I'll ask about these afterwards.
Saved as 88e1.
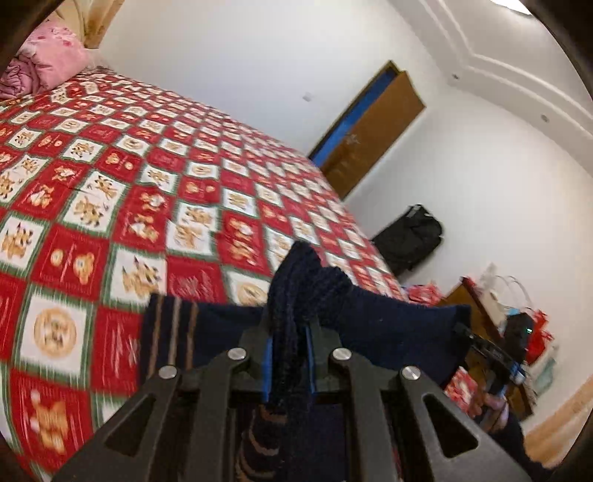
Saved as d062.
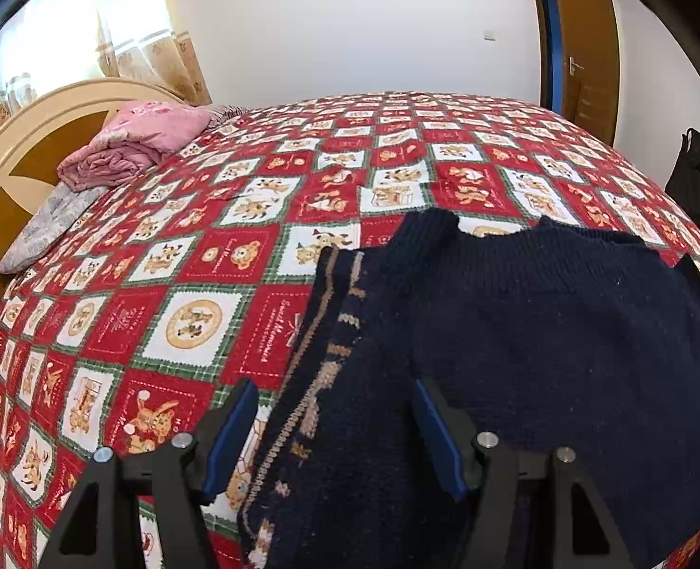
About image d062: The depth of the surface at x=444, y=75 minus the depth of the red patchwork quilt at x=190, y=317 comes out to 1.45 m.
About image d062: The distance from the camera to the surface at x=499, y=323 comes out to 0.15 m.
